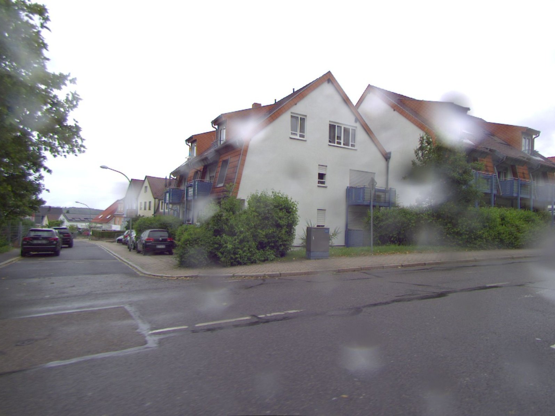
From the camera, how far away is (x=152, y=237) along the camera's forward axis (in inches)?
769

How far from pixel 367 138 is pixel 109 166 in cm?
1821

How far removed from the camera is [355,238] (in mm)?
22210

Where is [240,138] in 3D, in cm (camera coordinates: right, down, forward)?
(-209, -377, 1930)

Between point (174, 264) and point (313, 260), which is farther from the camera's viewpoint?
point (174, 264)

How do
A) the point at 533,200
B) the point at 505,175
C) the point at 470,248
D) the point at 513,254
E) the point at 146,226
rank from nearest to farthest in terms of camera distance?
the point at 513,254 < the point at 470,248 < the point at 146,226 < the point at 505,175 < the point at 533,200

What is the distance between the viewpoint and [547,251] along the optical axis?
15968 mm

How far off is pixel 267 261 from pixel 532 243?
17.1 metres

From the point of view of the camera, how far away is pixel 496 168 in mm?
26525

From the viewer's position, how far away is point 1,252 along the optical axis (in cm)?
1778

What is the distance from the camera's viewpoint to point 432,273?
948cm

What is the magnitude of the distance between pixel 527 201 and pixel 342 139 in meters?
13.9

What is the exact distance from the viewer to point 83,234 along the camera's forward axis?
58.6m

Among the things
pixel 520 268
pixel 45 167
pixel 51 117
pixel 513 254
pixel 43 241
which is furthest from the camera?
pixel 43 241

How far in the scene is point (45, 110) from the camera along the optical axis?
9450 mm

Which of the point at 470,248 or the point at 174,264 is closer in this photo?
the point at 174,264

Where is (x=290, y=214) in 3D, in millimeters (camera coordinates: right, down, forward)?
(486, 214, 12735)

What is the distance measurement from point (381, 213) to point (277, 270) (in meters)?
11.9

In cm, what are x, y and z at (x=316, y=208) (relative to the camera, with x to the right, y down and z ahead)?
(248, 5, 2214)

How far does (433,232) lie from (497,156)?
1107 cm

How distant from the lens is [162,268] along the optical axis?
11.6m

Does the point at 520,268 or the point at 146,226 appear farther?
the point at 146,226

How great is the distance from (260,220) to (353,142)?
13548mm
